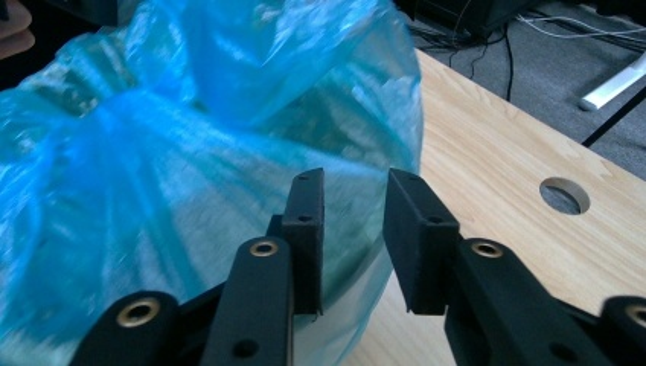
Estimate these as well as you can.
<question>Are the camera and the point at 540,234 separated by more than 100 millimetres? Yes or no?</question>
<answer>Yes</answer>
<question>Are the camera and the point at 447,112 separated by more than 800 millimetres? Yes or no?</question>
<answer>No</answer>
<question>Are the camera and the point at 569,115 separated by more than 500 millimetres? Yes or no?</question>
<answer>Yes</answer>
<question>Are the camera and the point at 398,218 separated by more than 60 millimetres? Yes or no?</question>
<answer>Yes</answer>
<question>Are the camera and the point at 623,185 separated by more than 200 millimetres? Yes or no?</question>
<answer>Yes</answer>
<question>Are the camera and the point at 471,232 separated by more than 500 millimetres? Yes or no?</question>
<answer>No</answer>
